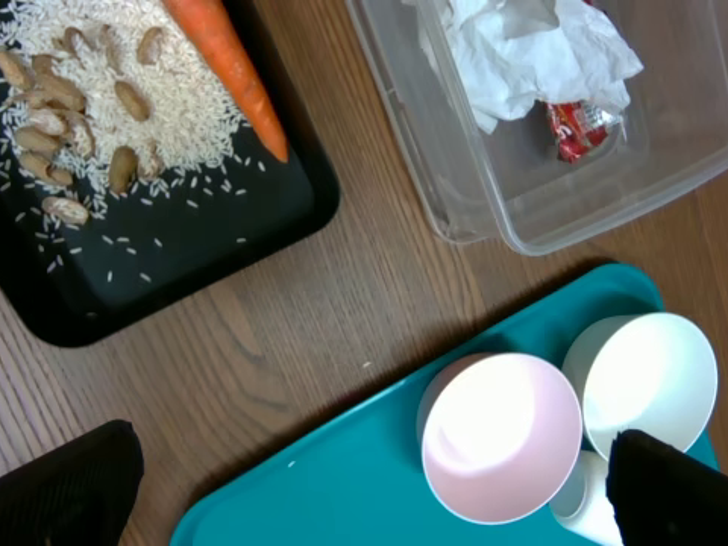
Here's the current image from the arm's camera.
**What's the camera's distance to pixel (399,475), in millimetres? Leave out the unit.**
364

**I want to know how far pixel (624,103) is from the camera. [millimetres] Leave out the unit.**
320

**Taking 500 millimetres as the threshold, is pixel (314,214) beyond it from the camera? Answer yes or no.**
No.

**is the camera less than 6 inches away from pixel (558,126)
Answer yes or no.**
No.

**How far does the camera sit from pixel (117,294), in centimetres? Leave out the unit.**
30.7

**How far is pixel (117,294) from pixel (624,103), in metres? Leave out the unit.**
0.348

